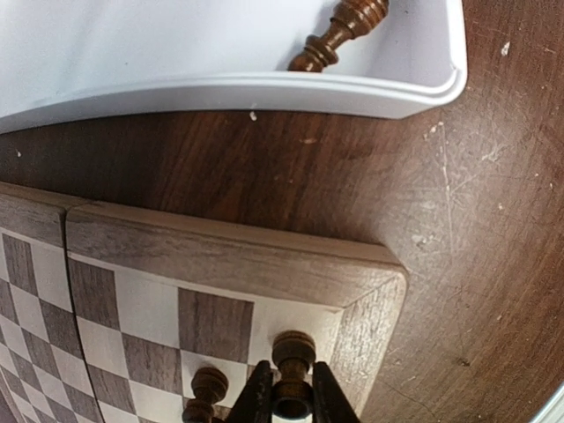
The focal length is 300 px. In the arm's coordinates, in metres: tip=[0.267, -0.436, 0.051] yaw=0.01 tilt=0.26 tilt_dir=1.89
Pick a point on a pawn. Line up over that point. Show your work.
Pawn: at (355, 18)
Where the gripper would land: (293, 374)
Gap right in the image ≈ 0.020 m
Gap up in the image ≈ 0.125 m
Image right, in the arm's axes = (cos(yaw), sin(yaw)) = (cos(0.01), sin(0.01)) = (1.000, 0.010)
Image up, in the arm's axes = (-sin(yaw), cos(yaw)) = (-0.010, 1.000)
Move = gap right × image right + gap up × image up = 0.020 × (1.000, 0.010) + 0.125 × (-0.010, 1.000) = (0.019, 0.125) m
Target = tip + move = (0.267, -0.436) + (0.019, 0.125) = (0.286, -0.311) m
Length of the move = √(0.019² + 0.125²) = 0.126 m
Lined up to begin with (within 0.02 m)? 0.126 ≥ 0.02, so no
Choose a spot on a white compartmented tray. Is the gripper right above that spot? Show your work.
White compartmented tray: at (81, 59)
Where the gripper would land: (293, 374)
Gap right in the image ≈ -0.110 m
Gap up in the image ≈ 0.129 m
Image right, in the arm's axes = (cos(yaw), sin(yaw)) = (cos(0.01), sin(0.01)) = (1.000, 0.010)
Image up, in the arm's axes = (-sin(yaw), cos(yaw)) = (-0.010, 1.000)
Move = gap right × image right + gap up × image up = -0.110 × (1.000, 0.010) + 0.129 × (-0.010, 1.000) = (-0.111, 0.128) m
Target = tip + move = (0.267, -0.436) + (-0.111, 0.128) = (0.156, -0.308) m
Length of the move = √((-0.111)² + 0.128²) = 0.169 m
Lined up (within 0.02 m)? 0.169 ≥ 0.02, so no
